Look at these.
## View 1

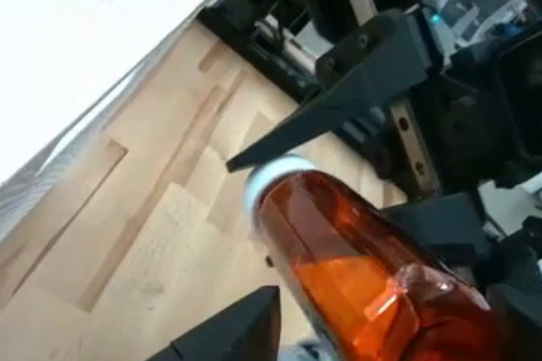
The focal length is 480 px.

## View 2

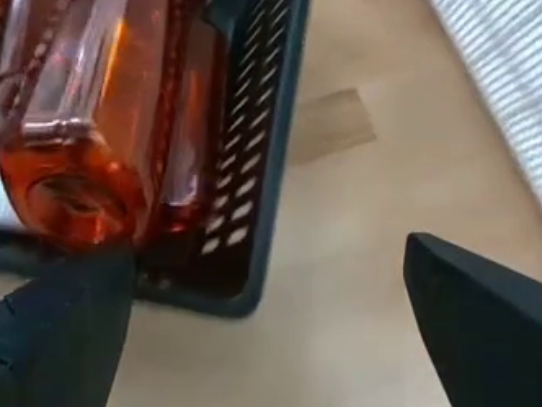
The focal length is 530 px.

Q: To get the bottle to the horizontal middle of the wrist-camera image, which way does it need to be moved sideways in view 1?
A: left
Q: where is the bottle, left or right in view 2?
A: left
